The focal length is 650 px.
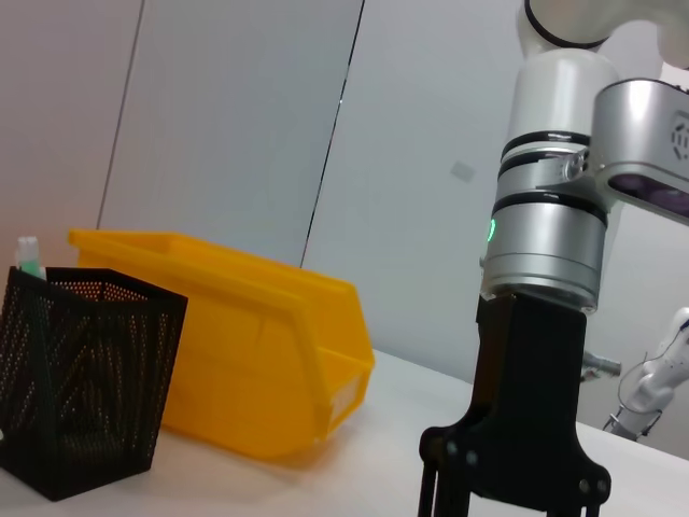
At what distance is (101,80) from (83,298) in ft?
0.95

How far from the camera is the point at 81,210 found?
0.58m

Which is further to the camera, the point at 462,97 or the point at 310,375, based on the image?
the point at 462,97

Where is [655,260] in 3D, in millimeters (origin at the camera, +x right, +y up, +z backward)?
(1119, 5, -2336)

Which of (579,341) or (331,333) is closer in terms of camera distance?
(579,341)

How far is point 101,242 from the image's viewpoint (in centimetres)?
46.6

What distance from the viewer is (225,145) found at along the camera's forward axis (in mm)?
736

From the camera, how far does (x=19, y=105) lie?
501 millimetres

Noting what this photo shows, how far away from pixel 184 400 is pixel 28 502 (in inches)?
5.34

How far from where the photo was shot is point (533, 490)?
0.29 metres

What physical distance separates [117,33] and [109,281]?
0.25m

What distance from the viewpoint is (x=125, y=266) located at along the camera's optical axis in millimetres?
466

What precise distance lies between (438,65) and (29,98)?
0.56 m

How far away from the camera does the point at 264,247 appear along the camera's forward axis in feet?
2.85

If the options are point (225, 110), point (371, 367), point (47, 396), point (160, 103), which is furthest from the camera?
point (225, 110)

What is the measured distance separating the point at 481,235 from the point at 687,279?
5.844 feet

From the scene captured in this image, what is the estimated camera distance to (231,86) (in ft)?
2.36

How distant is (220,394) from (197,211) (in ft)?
1.03

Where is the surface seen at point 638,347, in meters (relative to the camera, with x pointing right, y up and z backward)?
(1.065, -0.304, -2.342)

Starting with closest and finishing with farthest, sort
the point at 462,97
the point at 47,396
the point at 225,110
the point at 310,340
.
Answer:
the point at 47,396 < the point at 310,340 < the point at 225,110 < the point at 462,97

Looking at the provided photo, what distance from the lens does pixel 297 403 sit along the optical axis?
1.446 feet

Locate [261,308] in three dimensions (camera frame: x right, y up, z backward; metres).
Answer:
(-0.051, -0.032, -0.439)

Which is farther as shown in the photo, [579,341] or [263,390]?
[263,390]
